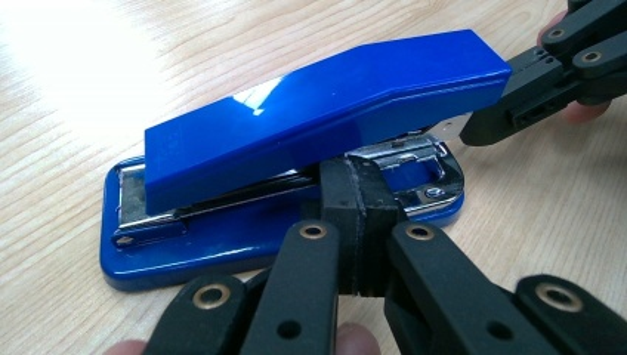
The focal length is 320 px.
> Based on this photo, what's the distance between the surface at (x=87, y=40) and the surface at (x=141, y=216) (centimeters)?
The segment joining the surface at (x=87, y=40) and the surface at (x=141, y=216) has a length of 14.1 cm.
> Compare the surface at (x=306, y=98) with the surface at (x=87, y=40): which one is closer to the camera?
Between the surface at (x=306, y=98) and the surface at (x=87, y=40), the one closer to the camera is the surface at (x=306, y=98).
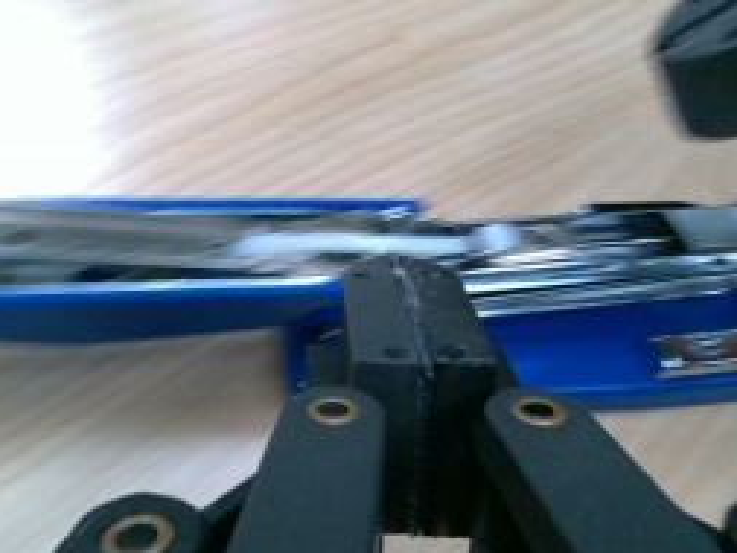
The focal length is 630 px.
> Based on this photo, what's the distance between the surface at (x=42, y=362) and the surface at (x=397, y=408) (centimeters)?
The segment joining the surface at (x=42, y=362) and the surface at (x=397, y=408) has a length of 10.5 cm.
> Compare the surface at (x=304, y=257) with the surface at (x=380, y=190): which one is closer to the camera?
Between the surface at (x=304, y=257) and the surface at (x=380, y=190), the one closer to the camera is the surface at (x=304, y=257).
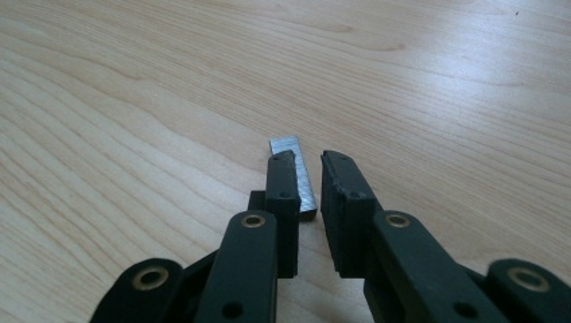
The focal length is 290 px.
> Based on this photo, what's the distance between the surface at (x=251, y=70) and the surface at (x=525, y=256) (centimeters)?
The segment joining the surface at (x=251, y=70) and the surface at (x=525, y=256) has a length of 15.0 cm.
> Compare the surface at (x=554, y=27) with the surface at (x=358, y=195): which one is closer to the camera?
Between the surface at (x=554, y=27) and the surface at (x=358, y=195), the one closer to the camera is the surface at (x=358, y=195).
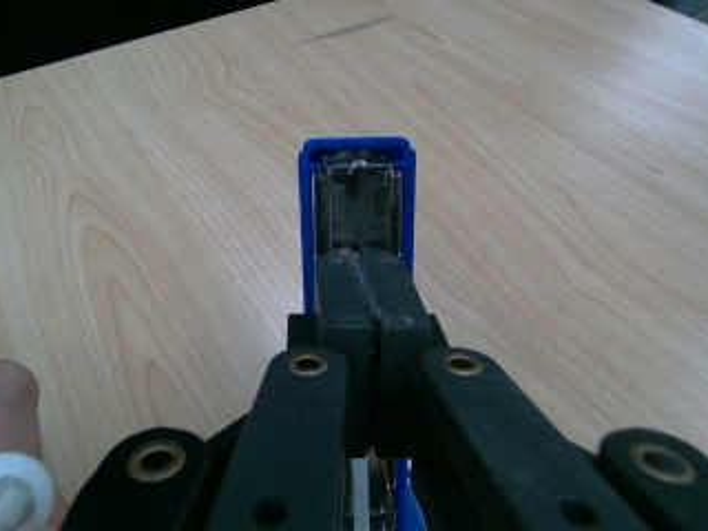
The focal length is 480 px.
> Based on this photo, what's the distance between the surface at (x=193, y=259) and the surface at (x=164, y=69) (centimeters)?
The segment joining the surface at (x=193, y=259) and the surface at (x=164, y=69) has a length of 17.7 cm.
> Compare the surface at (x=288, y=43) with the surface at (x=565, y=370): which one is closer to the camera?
Between the surface at (x=288, y=43) and the surface at (x=565, y=370), the one closer to the camera is the surface at (x=565, y=370).
